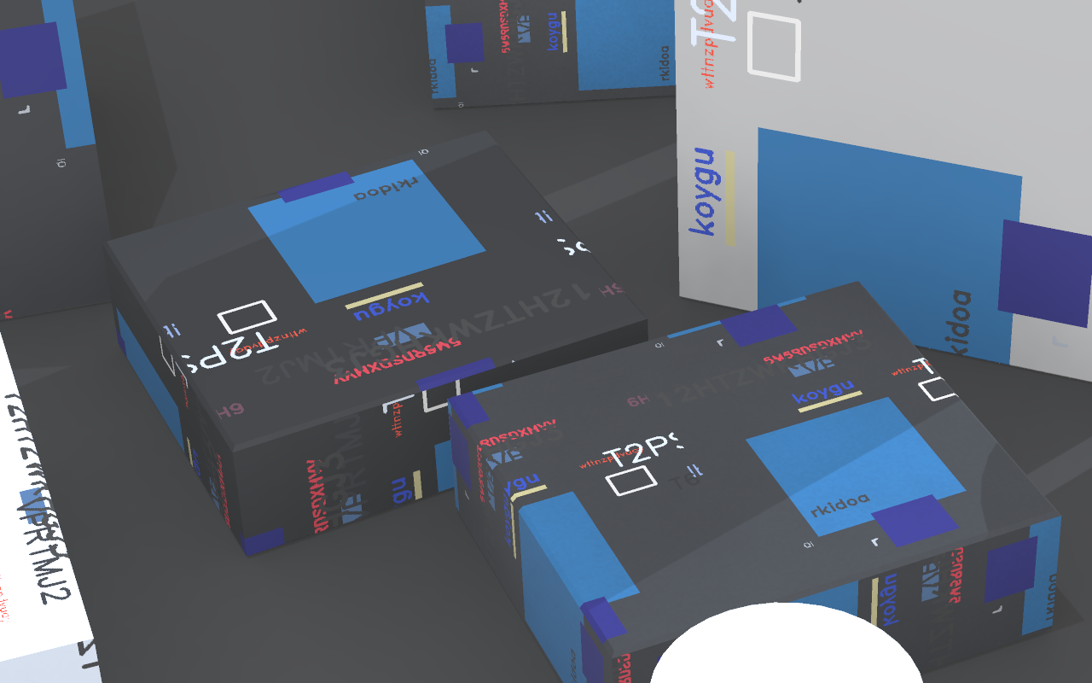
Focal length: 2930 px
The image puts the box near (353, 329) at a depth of 22 inches.
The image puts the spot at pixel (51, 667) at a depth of 16 inches.
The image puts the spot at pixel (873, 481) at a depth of 20 inches.
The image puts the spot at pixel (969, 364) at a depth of 23 inches.
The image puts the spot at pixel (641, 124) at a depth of 26 inches.
